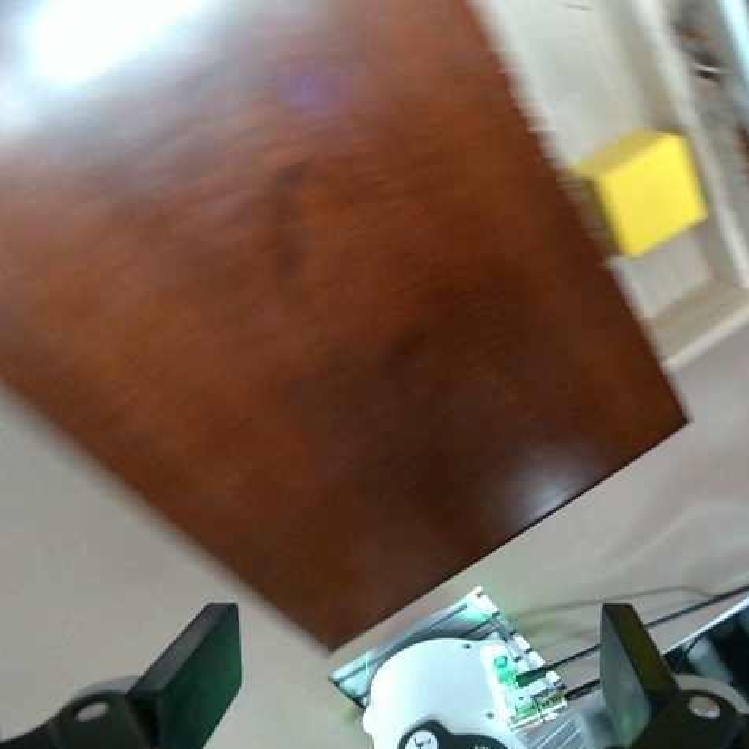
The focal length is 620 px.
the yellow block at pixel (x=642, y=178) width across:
5.8 cm.
